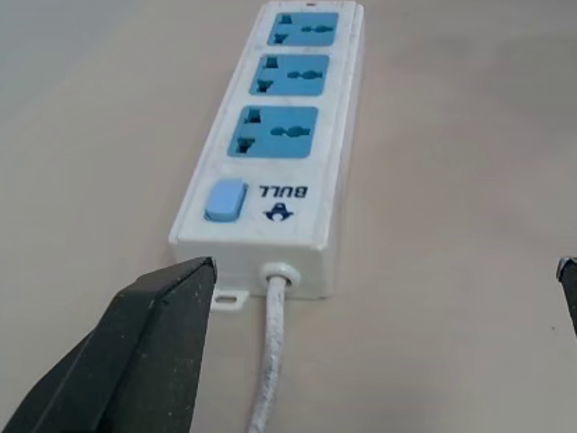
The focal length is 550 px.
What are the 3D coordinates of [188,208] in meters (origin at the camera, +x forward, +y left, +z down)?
(0.199, 0.035, -0.003)

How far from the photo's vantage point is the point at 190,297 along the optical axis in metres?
0.091

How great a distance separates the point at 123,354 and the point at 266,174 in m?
0.143

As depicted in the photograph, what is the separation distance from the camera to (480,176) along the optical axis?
244mm

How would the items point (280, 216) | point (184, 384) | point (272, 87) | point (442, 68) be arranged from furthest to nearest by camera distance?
1. point (442, 68)
2. point (272, 87)
3. point (280, 216)
4. point (184, 384)

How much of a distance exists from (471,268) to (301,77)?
0.365 ft

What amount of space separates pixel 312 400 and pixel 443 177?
122mm

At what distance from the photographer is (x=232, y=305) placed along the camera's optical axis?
208 mm

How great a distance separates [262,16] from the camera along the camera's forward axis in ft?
0.935

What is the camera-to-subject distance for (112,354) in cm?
6.7

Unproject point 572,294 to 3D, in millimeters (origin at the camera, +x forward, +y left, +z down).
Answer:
(96, -52, 14)

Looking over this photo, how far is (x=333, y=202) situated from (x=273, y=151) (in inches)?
1.36

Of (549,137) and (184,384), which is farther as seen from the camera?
(549,137)

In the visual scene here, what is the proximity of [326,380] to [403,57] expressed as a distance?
204 millimetres

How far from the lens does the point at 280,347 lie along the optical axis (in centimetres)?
18.9

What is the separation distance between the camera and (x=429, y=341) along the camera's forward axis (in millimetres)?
188

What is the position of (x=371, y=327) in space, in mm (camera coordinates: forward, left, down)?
(197, -30, 41)

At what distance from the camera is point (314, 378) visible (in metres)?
0.185

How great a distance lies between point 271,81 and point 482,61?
133 millimetres

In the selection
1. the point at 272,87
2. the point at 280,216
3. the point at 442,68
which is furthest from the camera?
the point at 442,68

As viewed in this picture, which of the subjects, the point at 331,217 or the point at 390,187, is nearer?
the point at 331,217

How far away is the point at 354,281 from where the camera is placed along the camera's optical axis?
0.698 feet

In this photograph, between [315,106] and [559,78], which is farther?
[559,78]
